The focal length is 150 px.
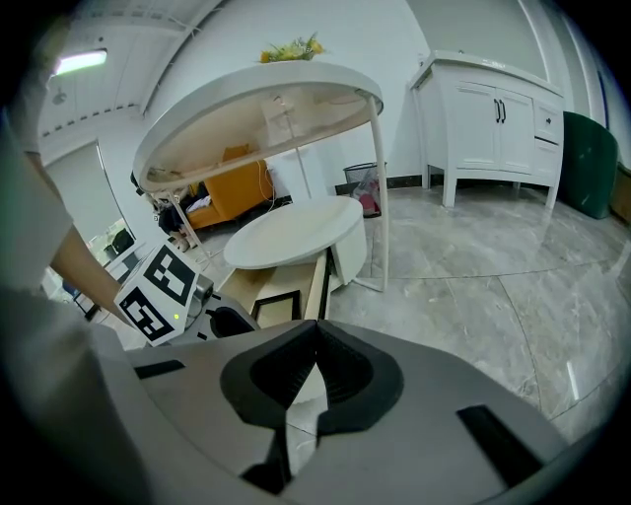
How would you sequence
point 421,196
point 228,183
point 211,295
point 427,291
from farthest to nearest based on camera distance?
point 228,183
point 421,196
point 427,291
point 211,295

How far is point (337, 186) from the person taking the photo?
1277mm

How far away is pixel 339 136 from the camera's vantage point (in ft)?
3.365

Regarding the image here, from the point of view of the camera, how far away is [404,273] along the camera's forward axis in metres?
0.401

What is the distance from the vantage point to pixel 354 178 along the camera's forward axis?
28.17 inches

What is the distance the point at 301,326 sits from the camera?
9.1 cm

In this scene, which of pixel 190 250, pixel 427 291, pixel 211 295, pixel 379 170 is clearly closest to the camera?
pixel 211 295

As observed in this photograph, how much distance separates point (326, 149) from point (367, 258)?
101.4cm

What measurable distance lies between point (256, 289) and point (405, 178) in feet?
4.187

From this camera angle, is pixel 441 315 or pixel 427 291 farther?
pixel 427 291

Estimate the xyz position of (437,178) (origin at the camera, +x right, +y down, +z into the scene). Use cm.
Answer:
(95.1, -52.8, 94.4)

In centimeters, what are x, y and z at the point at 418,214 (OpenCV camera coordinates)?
(50.7, -15.0, 66.4)

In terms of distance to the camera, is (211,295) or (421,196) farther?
(421,196)

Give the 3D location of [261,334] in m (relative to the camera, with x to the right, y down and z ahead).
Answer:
(-0.031, 0.049, 0.071)

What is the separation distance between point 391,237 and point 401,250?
95mm

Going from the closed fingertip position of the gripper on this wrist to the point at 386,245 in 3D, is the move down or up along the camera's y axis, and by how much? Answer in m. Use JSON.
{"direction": "up", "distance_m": 0.051}

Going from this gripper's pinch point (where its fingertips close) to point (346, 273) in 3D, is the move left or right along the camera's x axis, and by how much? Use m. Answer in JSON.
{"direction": "right", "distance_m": 0.075}

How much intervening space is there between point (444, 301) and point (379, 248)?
290 millimetres

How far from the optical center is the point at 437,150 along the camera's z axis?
2.105 ft

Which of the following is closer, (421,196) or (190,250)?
(421,196)

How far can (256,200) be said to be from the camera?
125.4 cm

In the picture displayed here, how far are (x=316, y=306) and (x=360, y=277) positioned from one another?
259 millimetres

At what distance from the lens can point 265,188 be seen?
1343 millimetres

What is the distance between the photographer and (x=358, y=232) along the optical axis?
1.167 feet

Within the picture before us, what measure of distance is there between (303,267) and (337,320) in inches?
6.40

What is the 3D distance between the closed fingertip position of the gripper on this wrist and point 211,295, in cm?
16.1

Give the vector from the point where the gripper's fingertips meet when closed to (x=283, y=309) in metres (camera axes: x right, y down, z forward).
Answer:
(-0.066, 0.084, 0.187)
